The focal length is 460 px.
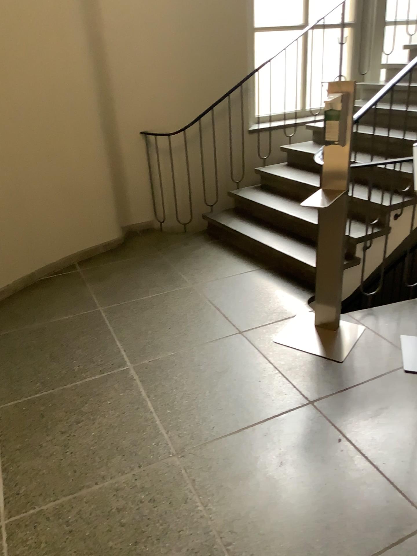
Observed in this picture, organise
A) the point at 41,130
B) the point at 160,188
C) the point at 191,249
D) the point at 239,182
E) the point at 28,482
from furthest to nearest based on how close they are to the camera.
the point at 239,182 > the point at 160,188 > the point at 191,249 > the point at 41,130 > the point at 28,482

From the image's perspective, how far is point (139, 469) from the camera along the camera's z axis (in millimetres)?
1846

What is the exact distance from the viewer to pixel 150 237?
4367mm

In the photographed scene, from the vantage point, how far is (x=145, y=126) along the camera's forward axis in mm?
4184

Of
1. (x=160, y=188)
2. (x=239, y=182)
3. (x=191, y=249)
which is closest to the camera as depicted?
(x=191, y=249)

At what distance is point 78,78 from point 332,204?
228cm

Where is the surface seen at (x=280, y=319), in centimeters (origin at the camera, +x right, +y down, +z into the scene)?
(45, 29, 286)

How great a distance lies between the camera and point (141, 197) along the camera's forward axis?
438 centimetres

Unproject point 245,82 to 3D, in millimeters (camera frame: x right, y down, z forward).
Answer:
(374, -1869, 4543)

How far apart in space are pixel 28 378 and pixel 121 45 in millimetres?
2826

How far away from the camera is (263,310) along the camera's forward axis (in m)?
2.96

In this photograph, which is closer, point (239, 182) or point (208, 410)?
point (208, 410)

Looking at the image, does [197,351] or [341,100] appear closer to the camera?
[341,100]

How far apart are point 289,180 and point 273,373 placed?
2.28 metres

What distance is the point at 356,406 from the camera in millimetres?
2107

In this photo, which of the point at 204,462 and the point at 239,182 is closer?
the point at 204,462

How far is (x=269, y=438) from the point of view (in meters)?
1.96

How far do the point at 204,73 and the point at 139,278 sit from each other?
2.09 metres

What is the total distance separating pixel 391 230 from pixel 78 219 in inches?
95.6

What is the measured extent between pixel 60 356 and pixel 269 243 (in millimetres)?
1747

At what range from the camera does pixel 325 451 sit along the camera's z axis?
1.88m

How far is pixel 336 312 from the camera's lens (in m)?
2.75

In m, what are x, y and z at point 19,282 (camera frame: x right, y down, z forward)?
(-1.40, 0.08, 3.43)
